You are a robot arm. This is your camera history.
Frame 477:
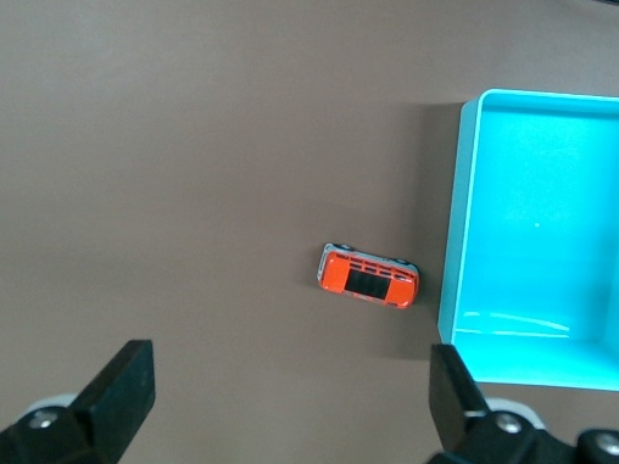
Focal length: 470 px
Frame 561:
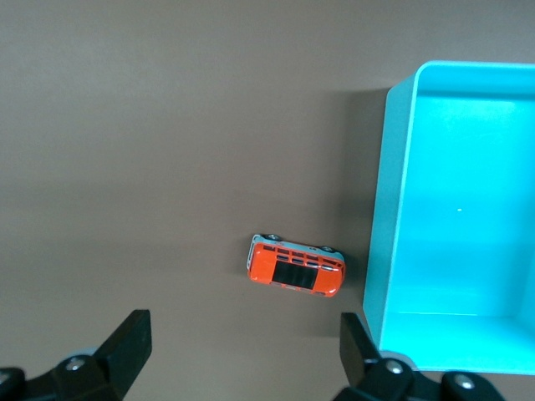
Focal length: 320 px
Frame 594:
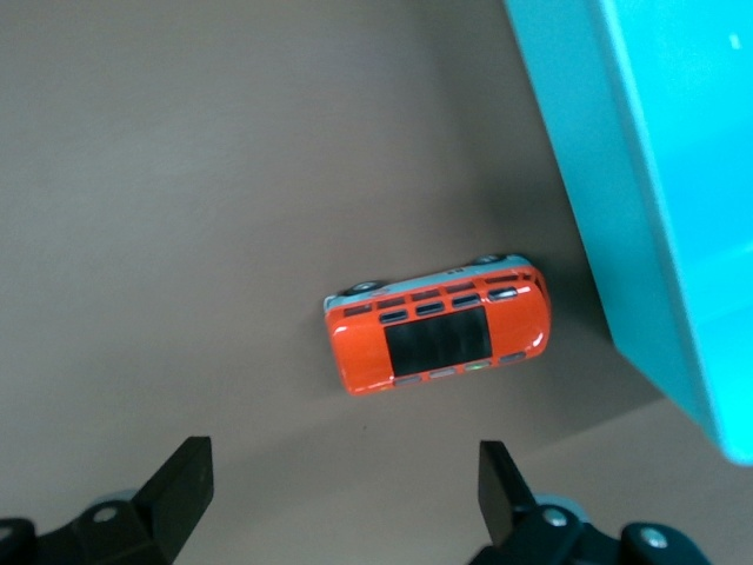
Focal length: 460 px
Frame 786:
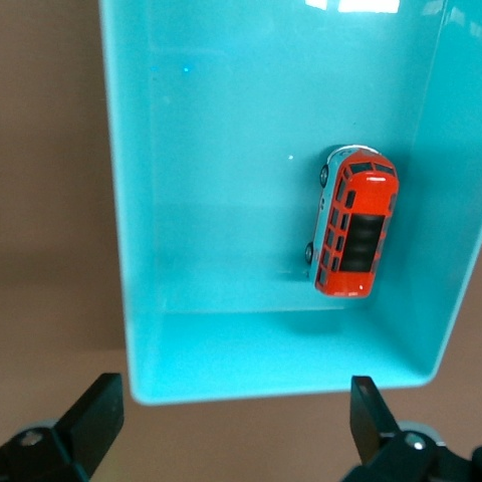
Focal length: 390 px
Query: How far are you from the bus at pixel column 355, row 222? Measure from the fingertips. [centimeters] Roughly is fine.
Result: About 18 cm
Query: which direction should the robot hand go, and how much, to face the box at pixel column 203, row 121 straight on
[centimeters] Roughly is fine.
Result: Left: 3 cm and up: 14 cm
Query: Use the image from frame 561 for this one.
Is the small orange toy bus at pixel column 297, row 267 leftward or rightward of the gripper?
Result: Right
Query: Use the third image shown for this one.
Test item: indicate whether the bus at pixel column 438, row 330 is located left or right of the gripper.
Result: Right
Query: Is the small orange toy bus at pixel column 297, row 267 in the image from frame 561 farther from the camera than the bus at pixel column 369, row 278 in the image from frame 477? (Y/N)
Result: N
